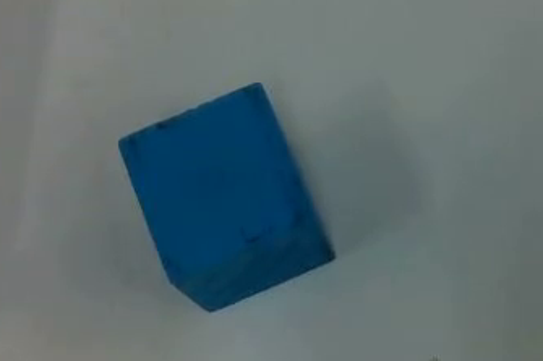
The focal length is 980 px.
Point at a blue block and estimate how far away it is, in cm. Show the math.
Position in the image: (234, 224)
Edges: (186, 112), (261, 290)
Size in pixels = sqrt((261 - 186)^2 + (290 - 112)^2) = 193 px
Real size: about 6.4 cm
Distance from the camera = focal length * real size / size in pixels = 980 * 6.4 / 193 = 32.5 cm
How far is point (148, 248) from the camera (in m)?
0.353
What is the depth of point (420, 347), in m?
0.337
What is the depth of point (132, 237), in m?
0.355
